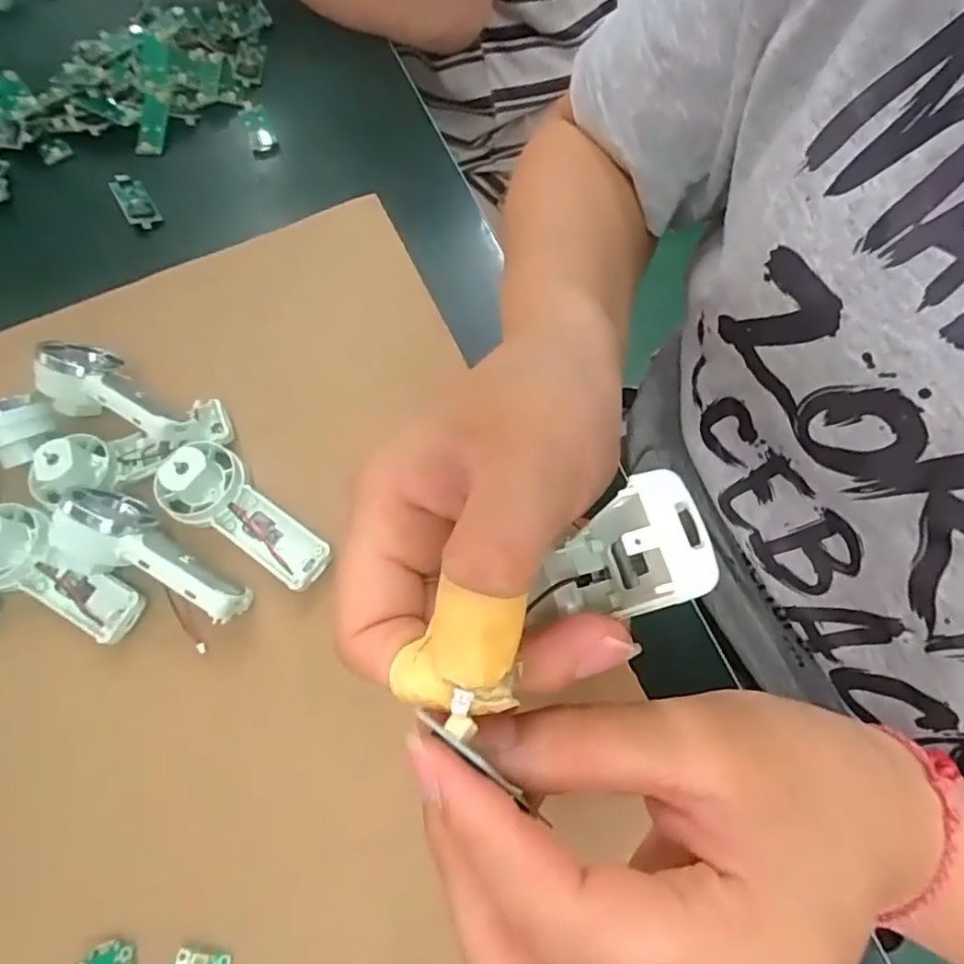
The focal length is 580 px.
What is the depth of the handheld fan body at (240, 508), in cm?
26.9
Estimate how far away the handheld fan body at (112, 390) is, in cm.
29.8
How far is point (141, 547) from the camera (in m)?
0.241
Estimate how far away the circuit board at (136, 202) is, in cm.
38.7
